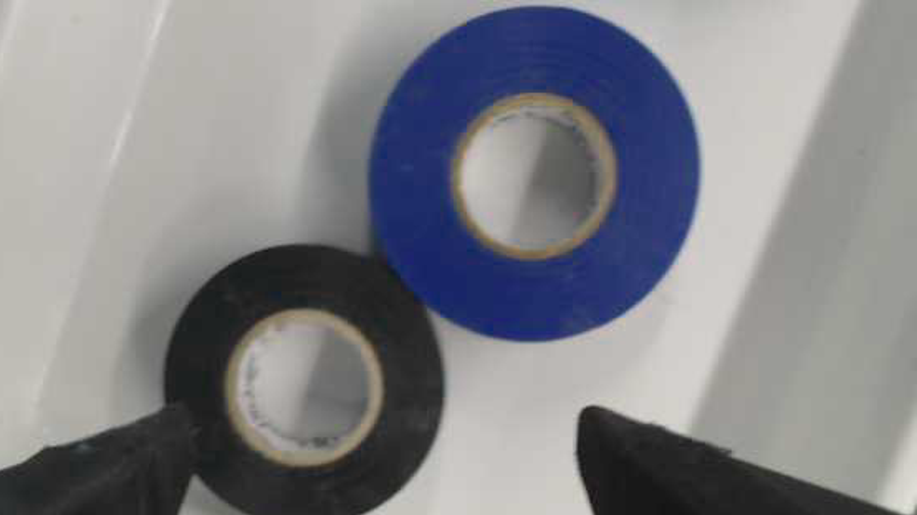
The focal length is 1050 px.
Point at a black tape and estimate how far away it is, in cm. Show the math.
Location: (267, 282)
Edge pixels: (255, 254), (360, 512)
Size in the image = sqrt((360 - 255)**2 + (512 - 254)**2) = 279 px
True size ~ 6.4 cm
Distance from the camera = focal length * true size / size in the image = 1050 * 6.4 / 279 = 24.1 cm
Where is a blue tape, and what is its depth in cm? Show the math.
Location: (517, 50)
Edge pixels: (369, 173), (697, 173)
Size in the image = 697 - 369 = 328 px
True size ~ 7.3 cm
Distance from the camera = focal length * true size / size in the image = 1050 * 7.3 / 328 = 23.4 cm
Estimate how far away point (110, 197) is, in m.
0.260
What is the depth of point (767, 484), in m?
0.122
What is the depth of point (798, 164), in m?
0.252
